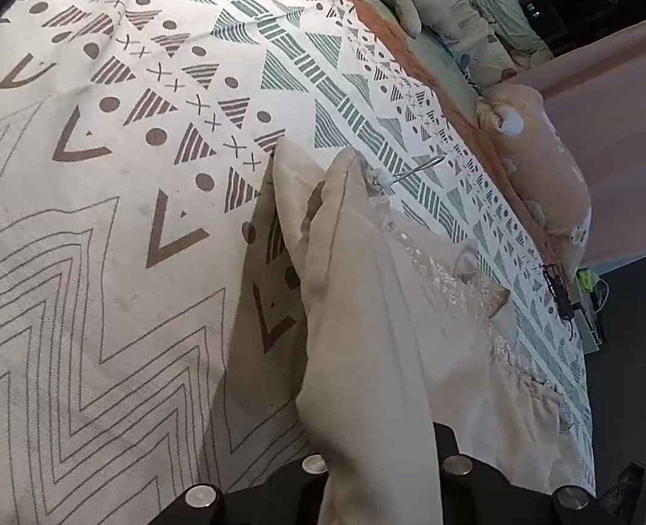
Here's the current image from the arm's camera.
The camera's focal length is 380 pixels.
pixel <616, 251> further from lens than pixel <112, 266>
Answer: Yep
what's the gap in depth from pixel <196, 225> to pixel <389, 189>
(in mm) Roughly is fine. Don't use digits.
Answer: One hundred ninety-eight millimetres
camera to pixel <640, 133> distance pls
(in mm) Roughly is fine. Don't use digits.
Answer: One thousand one hundred thirty-four millimetres
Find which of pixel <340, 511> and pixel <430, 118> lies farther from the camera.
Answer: Pixel <430, 118>
